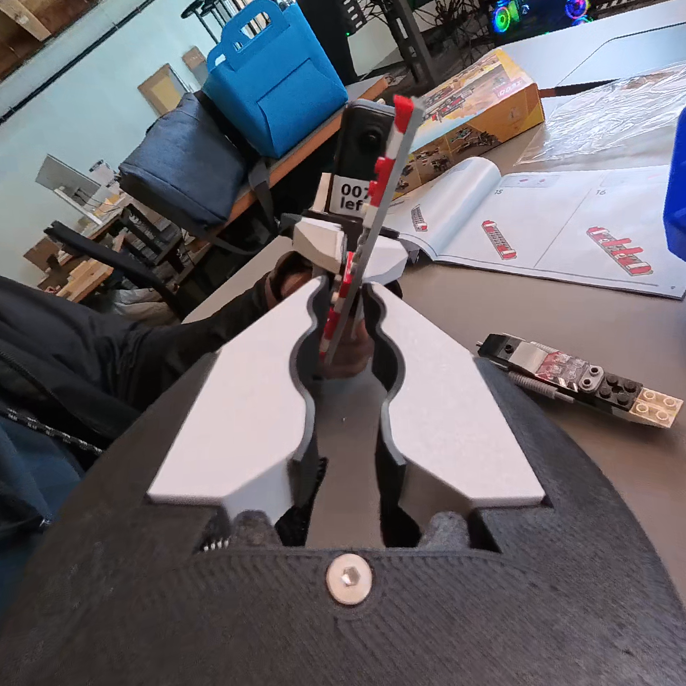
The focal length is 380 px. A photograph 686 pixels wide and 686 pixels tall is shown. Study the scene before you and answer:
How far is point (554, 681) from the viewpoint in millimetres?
45

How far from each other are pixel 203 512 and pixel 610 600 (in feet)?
0.199

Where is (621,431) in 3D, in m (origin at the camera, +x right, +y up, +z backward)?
(0.143, -0.045, -0.198)

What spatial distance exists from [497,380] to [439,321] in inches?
9.24

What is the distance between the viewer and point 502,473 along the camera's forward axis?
7.0 centimetres

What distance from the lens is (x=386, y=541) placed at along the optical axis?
0.233m

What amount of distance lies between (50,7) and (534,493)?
7.371 meters

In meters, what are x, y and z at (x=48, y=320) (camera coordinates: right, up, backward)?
(-0.285, 0.024, -0.377)

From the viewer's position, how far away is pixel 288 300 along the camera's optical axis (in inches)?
4.54

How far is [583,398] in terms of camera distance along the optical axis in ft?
0.681

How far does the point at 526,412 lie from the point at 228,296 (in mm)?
594

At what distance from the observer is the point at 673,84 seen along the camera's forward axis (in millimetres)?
318

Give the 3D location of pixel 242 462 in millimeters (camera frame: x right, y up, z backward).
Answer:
(-18, -21, -71)

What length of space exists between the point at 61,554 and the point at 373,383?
26.9 cm

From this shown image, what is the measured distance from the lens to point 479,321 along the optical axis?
0.294 meters

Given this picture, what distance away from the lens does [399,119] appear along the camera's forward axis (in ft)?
0.369

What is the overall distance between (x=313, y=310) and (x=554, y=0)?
2683mm

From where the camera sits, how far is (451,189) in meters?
0.387
